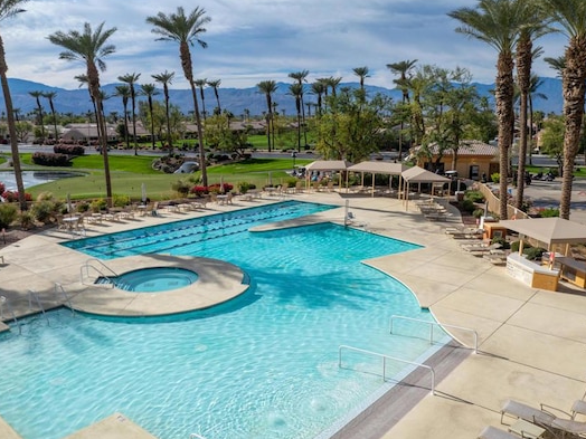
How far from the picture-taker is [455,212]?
30833 millimetres

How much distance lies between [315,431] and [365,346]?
3.96 m

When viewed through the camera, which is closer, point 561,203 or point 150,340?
point 150,340

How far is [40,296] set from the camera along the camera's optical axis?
15.4 metres

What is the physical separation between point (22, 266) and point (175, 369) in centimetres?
1112

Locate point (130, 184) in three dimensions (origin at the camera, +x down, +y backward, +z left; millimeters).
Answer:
(-3369, -44461, 15815)

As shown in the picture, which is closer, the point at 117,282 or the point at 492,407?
the point at 492,407

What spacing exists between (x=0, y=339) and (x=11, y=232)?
45.4 feet

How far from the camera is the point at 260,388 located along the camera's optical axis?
10.7 m

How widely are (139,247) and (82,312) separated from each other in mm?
8562

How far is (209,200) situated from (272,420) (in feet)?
86.3

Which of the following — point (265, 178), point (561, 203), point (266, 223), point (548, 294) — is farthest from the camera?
point (265, 178)

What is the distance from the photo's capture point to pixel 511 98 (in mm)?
25341

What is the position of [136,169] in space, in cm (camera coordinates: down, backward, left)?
(-705, -6420, 2187)

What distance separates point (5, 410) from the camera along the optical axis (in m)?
9.60

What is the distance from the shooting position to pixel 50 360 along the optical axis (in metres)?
11.7

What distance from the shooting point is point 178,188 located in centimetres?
3581

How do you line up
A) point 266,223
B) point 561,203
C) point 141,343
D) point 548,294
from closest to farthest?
point 141,343 → point 548,294 → point 561,203 → point 266,223

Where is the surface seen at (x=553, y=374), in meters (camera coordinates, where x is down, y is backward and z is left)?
(3.56, -10.76, -5.95)

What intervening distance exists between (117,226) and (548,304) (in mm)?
21251

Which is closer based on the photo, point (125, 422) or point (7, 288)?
point (125, 422)

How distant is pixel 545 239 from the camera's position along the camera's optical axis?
633 inches

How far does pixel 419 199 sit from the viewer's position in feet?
116
